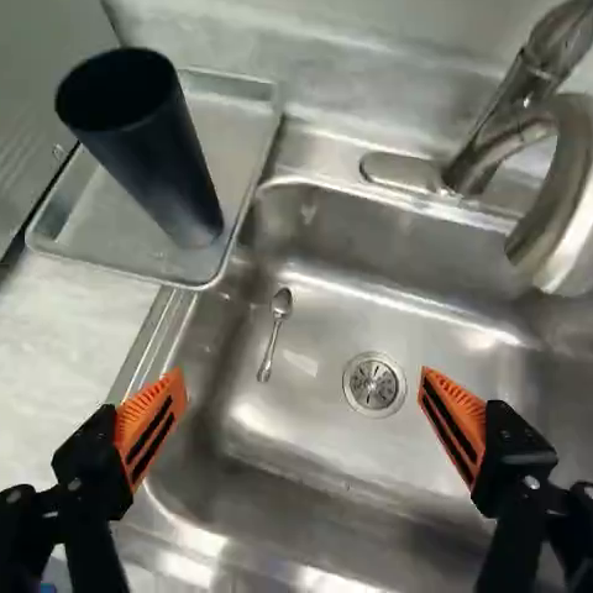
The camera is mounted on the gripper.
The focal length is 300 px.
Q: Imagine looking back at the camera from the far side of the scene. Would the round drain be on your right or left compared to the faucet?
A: Right
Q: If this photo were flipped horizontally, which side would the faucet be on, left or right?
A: Left
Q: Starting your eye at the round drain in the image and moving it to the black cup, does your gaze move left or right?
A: Left
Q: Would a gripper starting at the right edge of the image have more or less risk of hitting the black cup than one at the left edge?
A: Less
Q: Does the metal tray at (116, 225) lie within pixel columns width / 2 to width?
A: No
